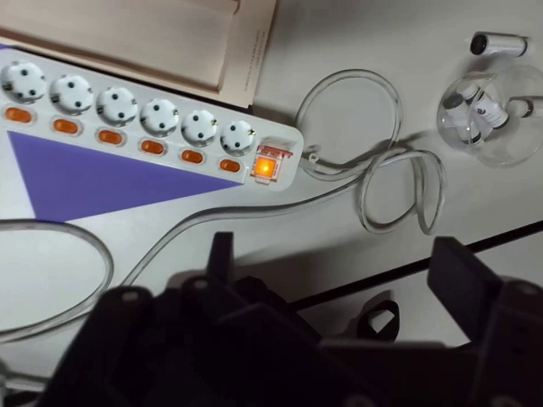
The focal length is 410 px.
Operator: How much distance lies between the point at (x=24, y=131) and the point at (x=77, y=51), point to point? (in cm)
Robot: 9.7 cm
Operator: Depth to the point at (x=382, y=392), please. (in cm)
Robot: 7.6 cm
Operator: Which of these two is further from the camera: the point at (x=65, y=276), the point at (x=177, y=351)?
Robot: the point at (x=65, y=276)
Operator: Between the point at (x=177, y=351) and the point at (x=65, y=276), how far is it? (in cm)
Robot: 42.3 cm
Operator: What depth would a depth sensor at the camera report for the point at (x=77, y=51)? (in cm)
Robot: 41.5 cm
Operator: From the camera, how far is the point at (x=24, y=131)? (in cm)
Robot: 39.7 cm
